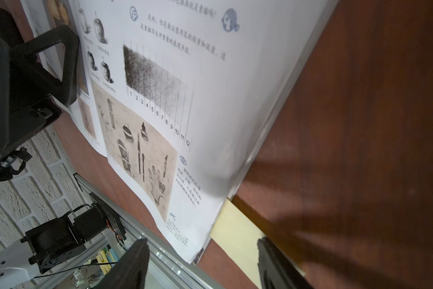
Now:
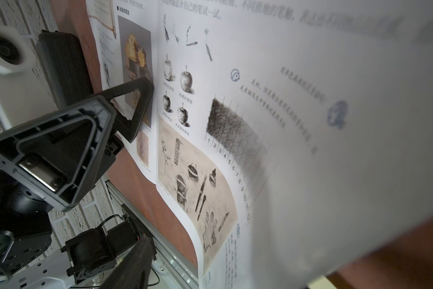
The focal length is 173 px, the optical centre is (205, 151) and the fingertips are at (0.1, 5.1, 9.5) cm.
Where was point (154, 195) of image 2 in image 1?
[109, 170]
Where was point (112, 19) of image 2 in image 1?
out of view
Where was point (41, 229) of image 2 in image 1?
out of view
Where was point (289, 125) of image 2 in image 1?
[191, 48]
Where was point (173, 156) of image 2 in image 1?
[109, 119]
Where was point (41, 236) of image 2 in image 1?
out of view
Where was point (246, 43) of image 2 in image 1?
out of view
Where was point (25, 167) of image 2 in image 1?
out of view
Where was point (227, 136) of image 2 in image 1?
[143, 83]
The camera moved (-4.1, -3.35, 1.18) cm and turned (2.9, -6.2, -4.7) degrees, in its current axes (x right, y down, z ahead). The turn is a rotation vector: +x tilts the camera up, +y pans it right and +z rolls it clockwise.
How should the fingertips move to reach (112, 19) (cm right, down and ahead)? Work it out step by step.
In image 1: out of view, so can't triangulate
Depth ≈ 18.9 cm
Right of the camera ≈ -10.2 cm
Down from the camera ≈ -13.5 cm
Offset = (right, down, depth) - fingertips = (-10.2, -13.5, 18.9) - (0.1, 5.1, 9.5) = (-10.3, -18.6, 9.4) cm
Between the fingers? no
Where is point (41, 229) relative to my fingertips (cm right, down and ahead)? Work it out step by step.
In image 1: out of view, so can't triangulate
Depth ≈ 22.2 cm
Right of the camera ≈ -21.0 cm
Down from the camera ≈ 9.4 cm
Offset = (right, down, depth) - fingertips = (-21.0, 9.4, 22.2) - (0.1, 5.1, 9.5) = (-21.1, 4.3, 12.7) cm
Between the fingers? no
